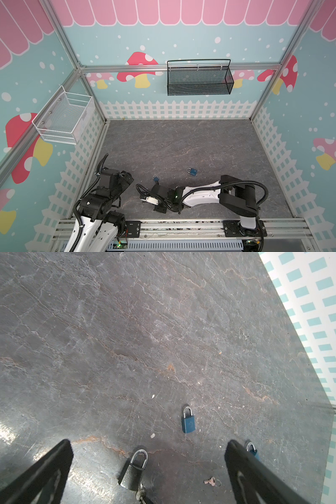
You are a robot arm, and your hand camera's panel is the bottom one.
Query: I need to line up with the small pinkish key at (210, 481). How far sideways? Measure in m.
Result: For the small pinkish key at (210, 481): 0.128 metres right.
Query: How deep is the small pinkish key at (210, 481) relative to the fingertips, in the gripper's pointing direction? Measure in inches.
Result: Approx. 4.4 inches.
